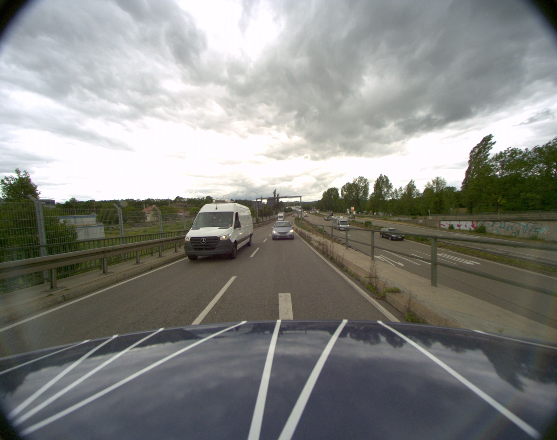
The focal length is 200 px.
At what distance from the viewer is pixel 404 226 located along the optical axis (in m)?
46.3

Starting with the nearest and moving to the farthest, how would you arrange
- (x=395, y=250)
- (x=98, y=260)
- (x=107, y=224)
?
(x=98, y=260)
(x=107, y=224)
(x=395, y=250)

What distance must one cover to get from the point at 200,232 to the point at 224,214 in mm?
1409

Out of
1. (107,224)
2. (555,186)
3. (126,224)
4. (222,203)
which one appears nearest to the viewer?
(107,224)

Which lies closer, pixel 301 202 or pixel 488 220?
pixel 488 220

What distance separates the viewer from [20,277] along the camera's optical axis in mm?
3891

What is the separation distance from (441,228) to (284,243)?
41.5m

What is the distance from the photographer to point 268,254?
383 inches

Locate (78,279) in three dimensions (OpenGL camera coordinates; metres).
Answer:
(-5.98, -1.71, -5.82)

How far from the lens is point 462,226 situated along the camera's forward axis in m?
37.4

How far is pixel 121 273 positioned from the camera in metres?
6.40

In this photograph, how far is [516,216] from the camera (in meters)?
28.5

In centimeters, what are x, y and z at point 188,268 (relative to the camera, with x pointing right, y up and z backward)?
(-353, -178, -758)

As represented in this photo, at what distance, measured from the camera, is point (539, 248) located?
22.1 meters

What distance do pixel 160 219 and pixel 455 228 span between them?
163ft

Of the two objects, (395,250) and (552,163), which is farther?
(552,163)

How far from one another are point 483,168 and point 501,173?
2.99m

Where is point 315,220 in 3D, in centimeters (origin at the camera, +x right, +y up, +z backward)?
(1361, 78, -7338)

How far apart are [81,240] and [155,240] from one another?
3.30 metres

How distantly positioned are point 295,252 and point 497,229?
40128mm

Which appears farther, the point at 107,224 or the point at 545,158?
the point at 545,158

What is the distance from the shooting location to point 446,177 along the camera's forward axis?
5993 centimetres

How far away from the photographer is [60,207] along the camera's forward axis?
5.51 m
